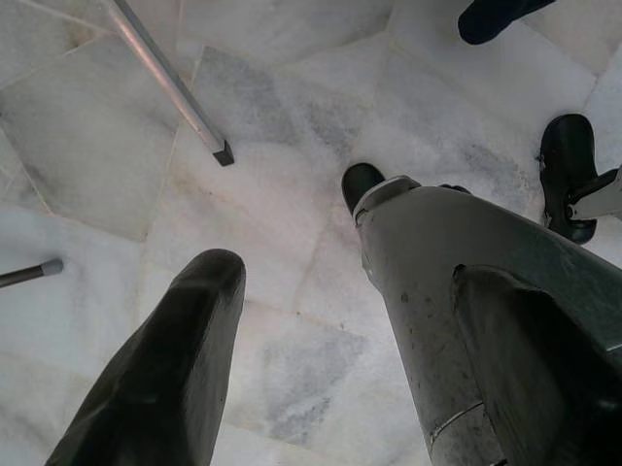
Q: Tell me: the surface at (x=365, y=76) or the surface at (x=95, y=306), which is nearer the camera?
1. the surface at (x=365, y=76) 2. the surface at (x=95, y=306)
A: 1
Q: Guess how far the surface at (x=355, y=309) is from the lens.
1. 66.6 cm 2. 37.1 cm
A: 1
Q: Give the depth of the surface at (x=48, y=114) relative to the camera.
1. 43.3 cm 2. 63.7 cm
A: 2
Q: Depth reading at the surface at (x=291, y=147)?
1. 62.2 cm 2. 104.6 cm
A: 1
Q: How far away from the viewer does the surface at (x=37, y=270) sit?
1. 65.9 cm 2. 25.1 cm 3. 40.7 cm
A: 1
